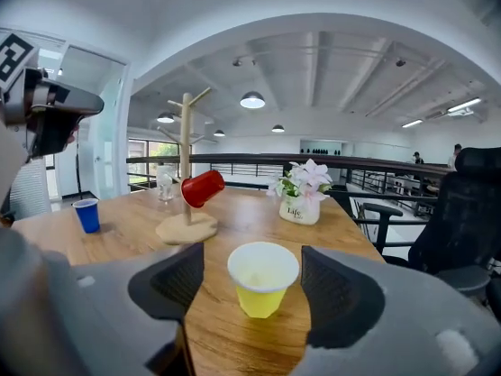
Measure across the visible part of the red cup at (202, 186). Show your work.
Actual size ≈ 5.4 cm
Endpoints: (198, 175), (207, 200)
Size in pixels = √((207 − 198)² + (200 − 175)²) = 27 px
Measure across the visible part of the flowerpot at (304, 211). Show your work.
Actual size ≈ 11.5 cm
Endpoints: (280, 207), (319, 214)
Size in pixels = √((319 − 280)² + (214 − 207)²) = 40 px
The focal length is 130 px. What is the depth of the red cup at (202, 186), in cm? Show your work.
Depth = focal length × actual size / size in pixels = 130 × 5.4 / 27 = 26.0 cm
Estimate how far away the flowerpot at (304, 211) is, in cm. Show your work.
Depth = focal length × actual size / size in pixels = 130 × 11.5 / 40 = 37.4 cm
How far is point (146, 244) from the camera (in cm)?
23.2
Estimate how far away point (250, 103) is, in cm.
256.6
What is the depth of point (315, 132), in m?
5.907
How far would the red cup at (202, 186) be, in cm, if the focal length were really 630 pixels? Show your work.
Depth = focal length × actual size / size in pixels = 630 × 5.4 / 27 = 126.0 cm
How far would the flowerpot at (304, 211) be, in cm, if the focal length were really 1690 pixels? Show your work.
Depth = focal length × actual size / size in pixels = 1690 × 11.5 / 40 = 485.9 cm
